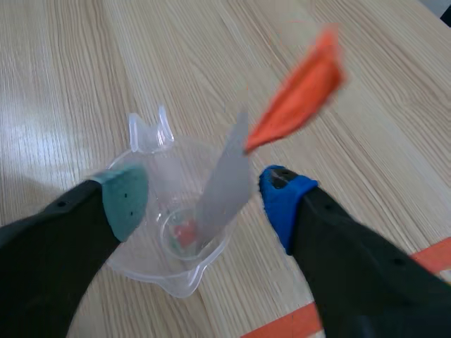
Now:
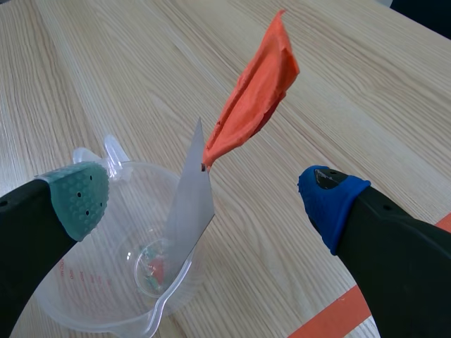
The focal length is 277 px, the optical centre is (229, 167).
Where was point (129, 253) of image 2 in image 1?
[159, 215]
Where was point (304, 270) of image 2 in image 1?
hidden
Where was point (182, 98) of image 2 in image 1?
[223, 77]
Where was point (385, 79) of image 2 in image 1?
[422, 95]
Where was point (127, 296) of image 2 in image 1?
[152, 253]
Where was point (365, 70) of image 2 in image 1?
[405, 82]
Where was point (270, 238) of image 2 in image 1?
hidden
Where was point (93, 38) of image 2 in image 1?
out of view
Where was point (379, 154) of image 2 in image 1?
[402, 167]
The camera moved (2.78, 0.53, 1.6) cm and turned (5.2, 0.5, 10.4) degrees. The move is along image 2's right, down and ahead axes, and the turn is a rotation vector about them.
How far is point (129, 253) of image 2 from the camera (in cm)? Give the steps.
In image 1: (159, 215)
Lens distortion: small
Without the rotation = (159, 215) rotated by (-5.2, -0.5, -10.4) degrees = (167, 254)
Parallax in x = 167 - 129 = 38 px
Pixels from centre = 167 - 229 = -62 px
Depth = (focal length * move right - pixels from centre * move ahead) / parallax = (277 * 2.78 - (-62) * 1.6) / 38 = (770.06 - (-99.2)) / 38 = 869.26 / 38 = 22.9 cm
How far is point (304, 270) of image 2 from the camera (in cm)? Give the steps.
In image 1: hidden, so can't triangulate
Depth by eye ≈ 21.4 cm
